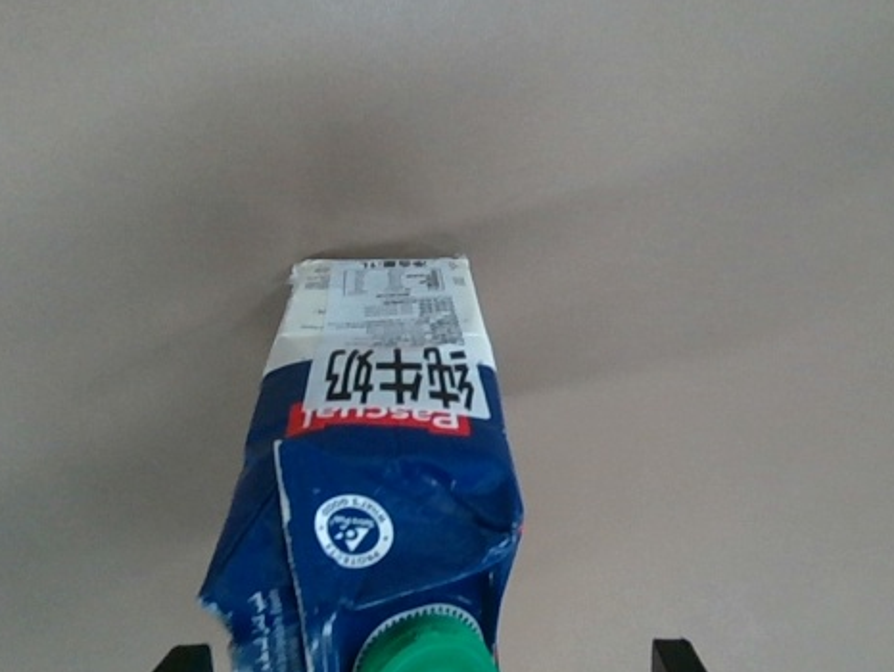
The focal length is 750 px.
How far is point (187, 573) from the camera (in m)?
0.381
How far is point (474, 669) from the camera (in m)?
0.162
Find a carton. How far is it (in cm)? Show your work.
Pixel: (376, 563)
Endpoints: (223, 528), (520, 528)
Apparent span = 520 - 223 = 297 px
Physical span: about 6.6 cm
Distance = focal length * physical span / apparent span = 750 * 6.6 / 297 = 16.7 cm
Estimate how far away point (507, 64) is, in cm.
29.4
